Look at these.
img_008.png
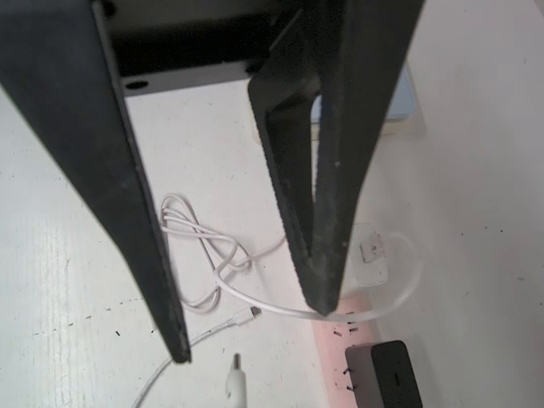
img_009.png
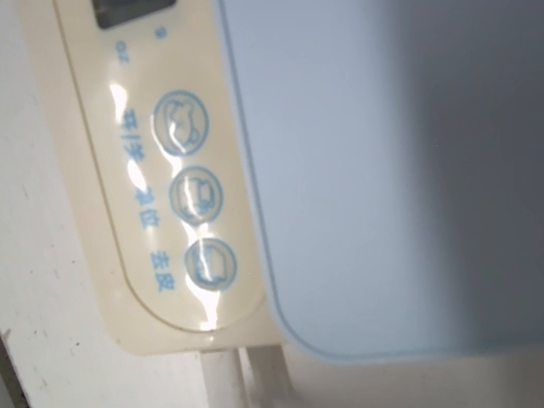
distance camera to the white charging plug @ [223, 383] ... 0.09 m
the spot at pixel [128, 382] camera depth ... 0.11 m
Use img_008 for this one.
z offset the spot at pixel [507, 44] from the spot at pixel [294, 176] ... 0.39 m
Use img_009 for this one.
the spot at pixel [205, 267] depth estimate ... 0.08 m
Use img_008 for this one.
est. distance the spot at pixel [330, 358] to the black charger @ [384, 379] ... 0.06 m
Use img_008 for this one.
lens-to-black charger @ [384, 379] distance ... 0.25 m
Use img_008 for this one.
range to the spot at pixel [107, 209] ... 0.07 m
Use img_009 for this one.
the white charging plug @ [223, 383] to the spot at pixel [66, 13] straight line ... 0.09 m
